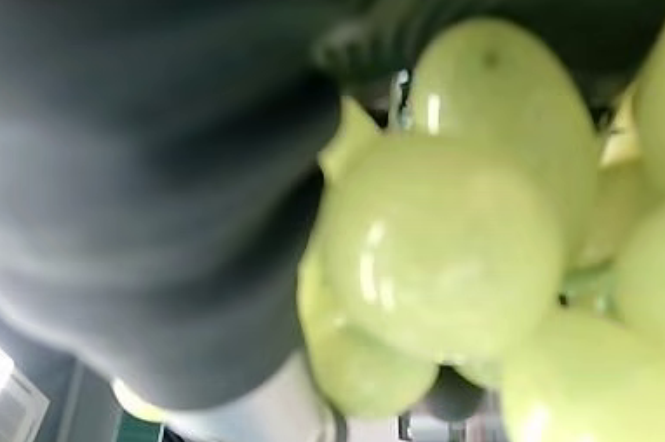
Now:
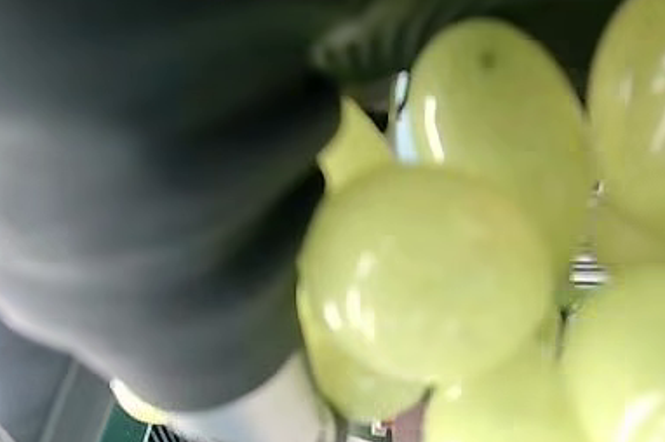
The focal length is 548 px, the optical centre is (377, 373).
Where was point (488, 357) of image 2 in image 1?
moved
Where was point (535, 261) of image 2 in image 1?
moved
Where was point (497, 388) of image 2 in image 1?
moved
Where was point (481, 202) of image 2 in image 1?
moved
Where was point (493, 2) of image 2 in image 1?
on the gripper
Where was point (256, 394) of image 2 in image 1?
on the gripper
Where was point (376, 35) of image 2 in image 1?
on the gripper
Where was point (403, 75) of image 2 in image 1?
on the gripper
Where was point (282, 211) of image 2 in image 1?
on the gripper
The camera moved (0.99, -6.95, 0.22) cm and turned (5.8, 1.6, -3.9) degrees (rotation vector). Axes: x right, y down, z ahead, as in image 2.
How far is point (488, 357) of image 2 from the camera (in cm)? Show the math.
In image 1: it moved, so can't triangulate
Estimated depth: about 7.5 cm
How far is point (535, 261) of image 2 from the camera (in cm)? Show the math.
In image 1: it moved, so can't triangulate
Estimated depth: about 7.1 cm
